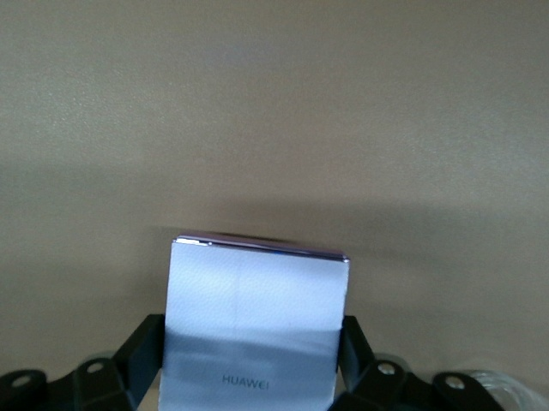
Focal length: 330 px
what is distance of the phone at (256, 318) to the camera 0.134 meters.
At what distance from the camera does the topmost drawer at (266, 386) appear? Not in this picture.
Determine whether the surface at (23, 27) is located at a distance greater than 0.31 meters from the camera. No.
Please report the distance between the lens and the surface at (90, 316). 0.170 meters.
